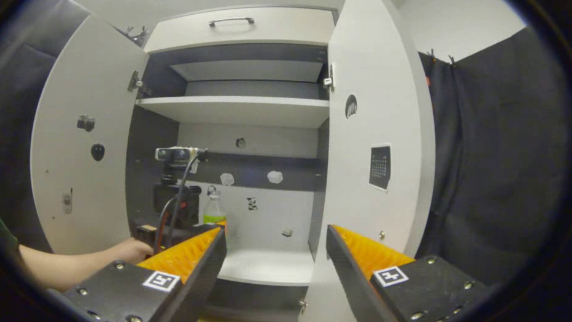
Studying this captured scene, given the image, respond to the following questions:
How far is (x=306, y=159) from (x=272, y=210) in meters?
0.22

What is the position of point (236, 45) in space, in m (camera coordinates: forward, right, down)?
(0.370, -0.110, -0.297)

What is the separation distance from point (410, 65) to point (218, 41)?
16.27 inches

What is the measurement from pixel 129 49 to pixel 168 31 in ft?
0.44

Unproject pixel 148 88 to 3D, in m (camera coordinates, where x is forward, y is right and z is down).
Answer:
(0.387, -0.356, -0.208)

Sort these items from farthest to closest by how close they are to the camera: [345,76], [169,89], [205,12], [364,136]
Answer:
[169,89] → [205,12] → [345,76] → [364,136]

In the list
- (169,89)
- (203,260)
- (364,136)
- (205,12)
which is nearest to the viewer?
(203,260)

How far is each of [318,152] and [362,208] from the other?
422 mm

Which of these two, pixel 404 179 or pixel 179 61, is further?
pixel 179 61

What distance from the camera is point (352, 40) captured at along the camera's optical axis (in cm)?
21.9

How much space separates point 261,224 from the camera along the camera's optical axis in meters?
0.65

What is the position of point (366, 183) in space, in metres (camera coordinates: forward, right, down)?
(0.195, 0.085, 0.028)

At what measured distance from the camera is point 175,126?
582 millimetres

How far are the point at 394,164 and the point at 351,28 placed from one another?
231 millimetres

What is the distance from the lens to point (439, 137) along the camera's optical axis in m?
0.70

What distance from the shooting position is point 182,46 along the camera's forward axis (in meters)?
0.35

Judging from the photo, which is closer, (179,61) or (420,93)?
(420,93)

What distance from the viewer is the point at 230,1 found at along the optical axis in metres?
1.10

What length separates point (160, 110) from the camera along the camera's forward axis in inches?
17.03

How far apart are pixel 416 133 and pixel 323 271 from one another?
0.991 ft

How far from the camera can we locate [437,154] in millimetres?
707

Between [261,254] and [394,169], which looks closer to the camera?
[394,169]

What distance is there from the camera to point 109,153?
0.29 m
